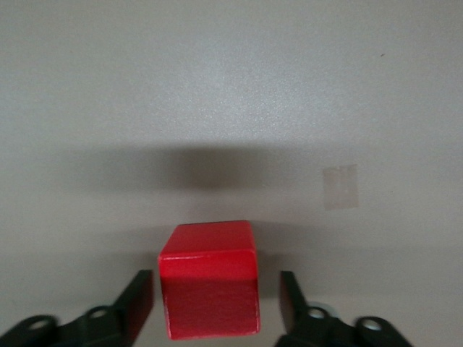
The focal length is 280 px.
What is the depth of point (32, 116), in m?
0.176
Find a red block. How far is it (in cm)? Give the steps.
Location: (207, 259)
Opposite edges: (161, 283), (257, 277)
Size in the image = √((257 - 161)² + (283 - 277)²) = 96 px
Real size ≈ 5.0 cm
Distance from the camera = focal length × real size / size in the image = 280 × 5.0 / 96 = 14.6 cm
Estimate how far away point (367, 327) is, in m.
0.101
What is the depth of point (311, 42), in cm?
17.2
